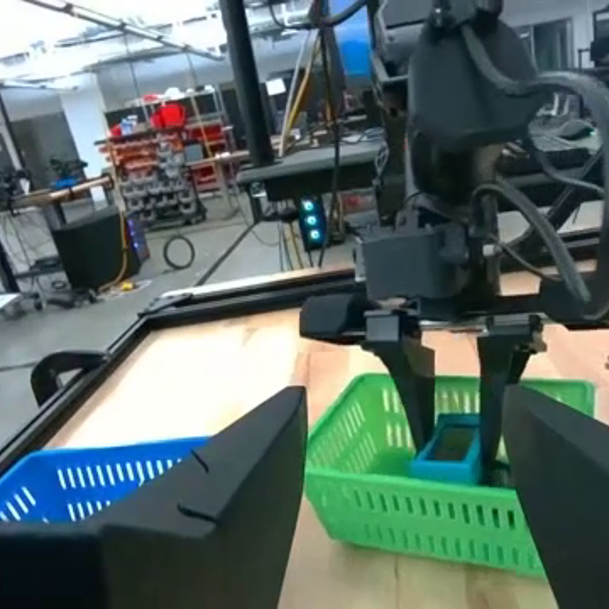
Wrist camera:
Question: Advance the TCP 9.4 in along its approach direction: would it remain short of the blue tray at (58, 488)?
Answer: no

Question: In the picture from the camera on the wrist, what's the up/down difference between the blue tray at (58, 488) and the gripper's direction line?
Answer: 6.7 in down relative to the gripper axis.

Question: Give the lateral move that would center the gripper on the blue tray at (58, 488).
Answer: Probably 8.0 in left.

